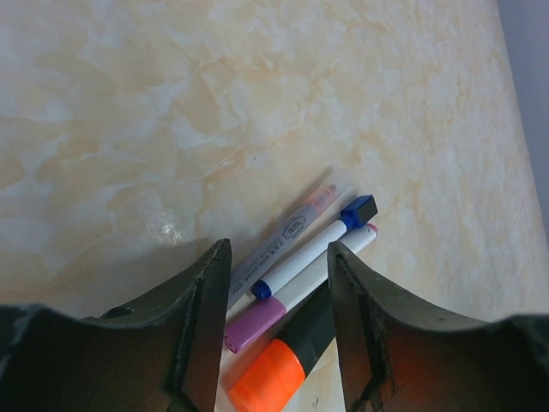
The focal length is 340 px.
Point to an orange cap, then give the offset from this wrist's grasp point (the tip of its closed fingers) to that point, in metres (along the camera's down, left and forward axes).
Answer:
(270,378), offset (0.058, 0.005, 0.001)

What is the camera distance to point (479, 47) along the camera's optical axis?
0.41m

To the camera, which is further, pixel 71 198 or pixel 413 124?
pixel 413 124

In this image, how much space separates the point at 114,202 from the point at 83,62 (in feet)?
0.17

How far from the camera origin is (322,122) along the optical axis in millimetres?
208

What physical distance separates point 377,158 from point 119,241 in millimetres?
185

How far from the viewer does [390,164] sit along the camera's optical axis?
25.7 centimetres

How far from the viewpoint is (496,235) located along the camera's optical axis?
408 mm

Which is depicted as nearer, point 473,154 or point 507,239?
point 473,154

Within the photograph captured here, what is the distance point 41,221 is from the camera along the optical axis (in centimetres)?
11.1

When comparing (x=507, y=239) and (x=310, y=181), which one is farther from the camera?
(x=507, y=239)

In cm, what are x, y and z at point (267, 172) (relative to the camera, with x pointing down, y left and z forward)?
(-1.8, 0.6, 17.6)

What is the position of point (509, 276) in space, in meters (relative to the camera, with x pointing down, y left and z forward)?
(0.093, -0.305, 0.437)

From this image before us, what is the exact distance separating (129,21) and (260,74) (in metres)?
0.07

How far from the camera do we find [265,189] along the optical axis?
0.17 meters

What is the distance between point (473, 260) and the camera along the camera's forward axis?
35.5 cm

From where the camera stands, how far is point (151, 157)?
13.6 cm

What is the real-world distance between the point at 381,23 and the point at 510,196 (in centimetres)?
33.8
